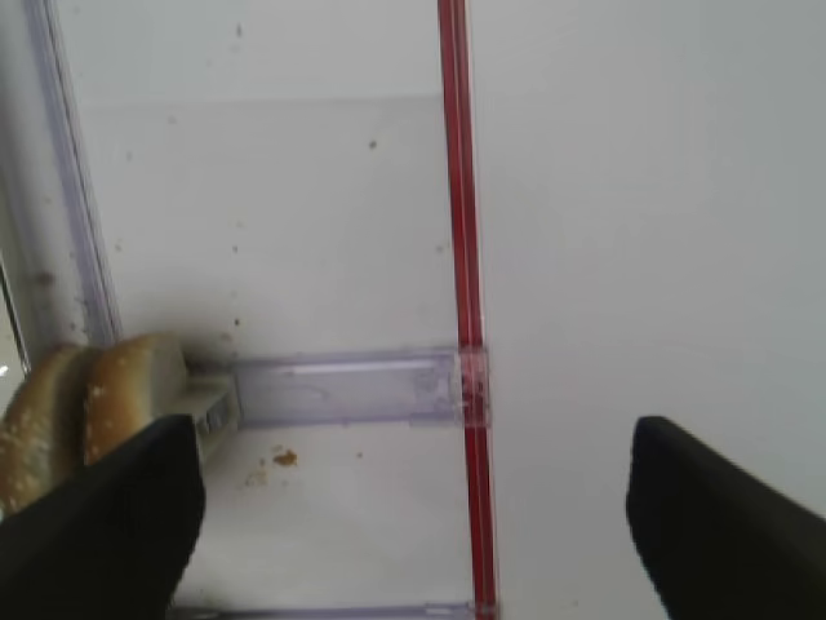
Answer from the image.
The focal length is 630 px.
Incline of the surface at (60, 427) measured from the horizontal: 90 deg
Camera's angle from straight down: 17 deg
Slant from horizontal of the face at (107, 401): 37 deg
